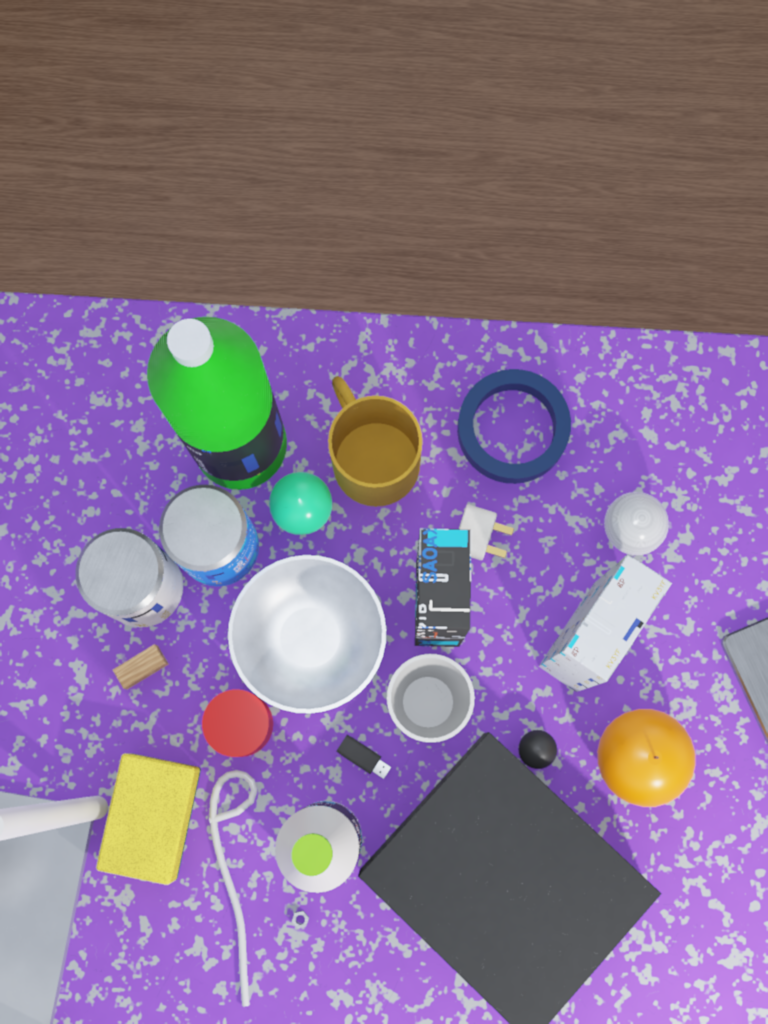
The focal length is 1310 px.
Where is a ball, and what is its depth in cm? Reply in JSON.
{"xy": [636, 523], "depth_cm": 114.5}
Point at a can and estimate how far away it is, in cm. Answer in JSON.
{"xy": [128, 578], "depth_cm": 108.5}
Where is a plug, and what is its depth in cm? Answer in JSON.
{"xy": [362, 756], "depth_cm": 115.7}
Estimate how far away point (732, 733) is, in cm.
116.7
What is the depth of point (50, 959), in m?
1.124
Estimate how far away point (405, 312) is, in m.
2.114
